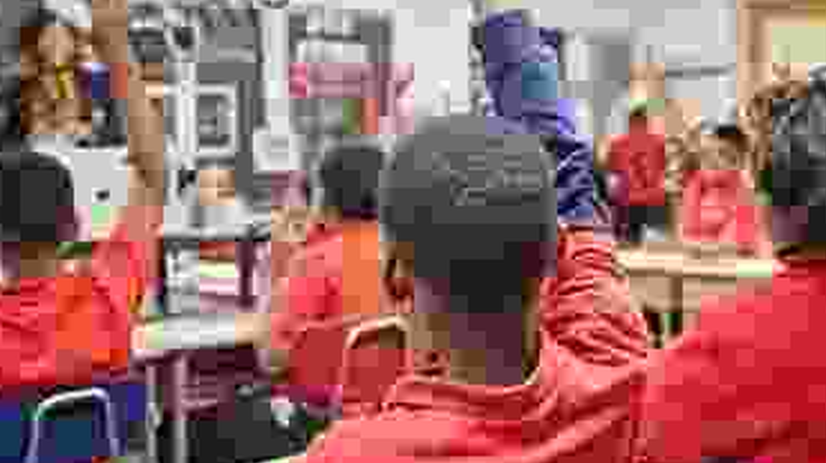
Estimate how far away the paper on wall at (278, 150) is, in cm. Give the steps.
Edges: (274, 127), (274, 174)
Physical size ≈ 24.4 cm
Size in the image = 174 - 127 = 47 px
Focal length ≈ 1260 px
Depth = focal length * physical size / size in the image = 1260 * 24.4 / 47 = 654.1 cm
